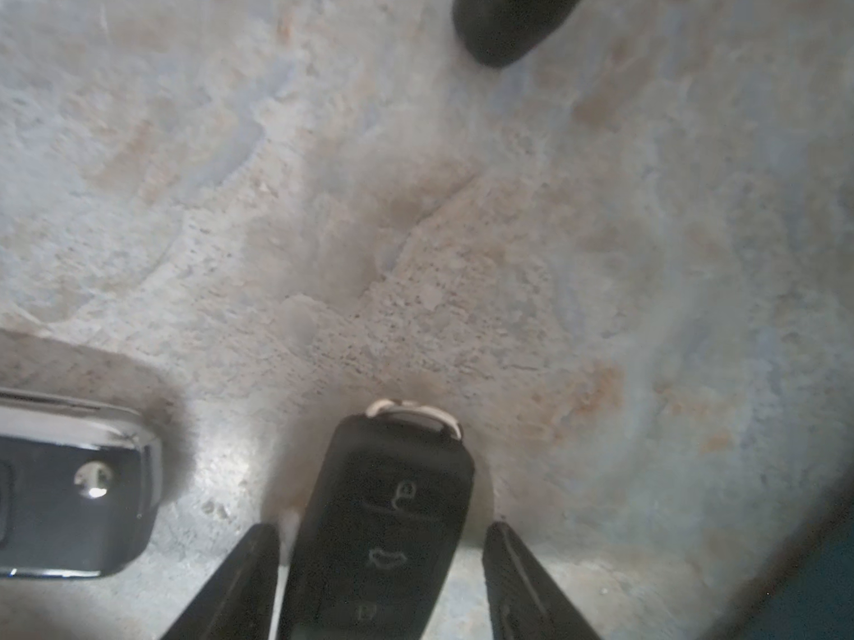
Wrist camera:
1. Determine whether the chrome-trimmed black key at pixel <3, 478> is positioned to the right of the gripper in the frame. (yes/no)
No.
